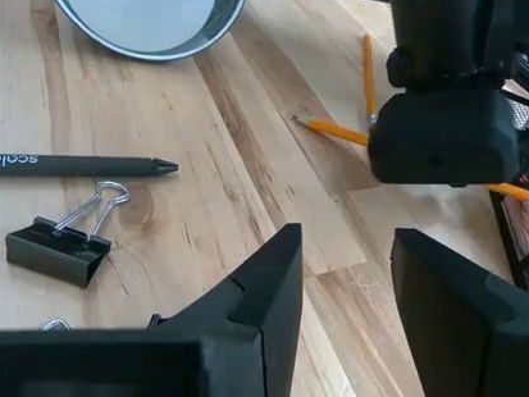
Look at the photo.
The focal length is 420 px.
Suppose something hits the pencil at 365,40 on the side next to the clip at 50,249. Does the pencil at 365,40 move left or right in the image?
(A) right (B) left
(A) right
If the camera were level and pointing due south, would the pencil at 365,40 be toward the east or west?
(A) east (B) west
(B) west
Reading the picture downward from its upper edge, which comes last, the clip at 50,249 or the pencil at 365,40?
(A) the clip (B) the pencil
(A) the clip
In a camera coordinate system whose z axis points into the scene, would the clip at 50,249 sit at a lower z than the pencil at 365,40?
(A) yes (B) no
(A) yes
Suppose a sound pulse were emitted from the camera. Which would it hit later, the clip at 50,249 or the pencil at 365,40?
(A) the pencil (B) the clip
(A) the pencil
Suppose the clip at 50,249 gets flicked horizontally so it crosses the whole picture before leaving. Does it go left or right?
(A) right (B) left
(A) right
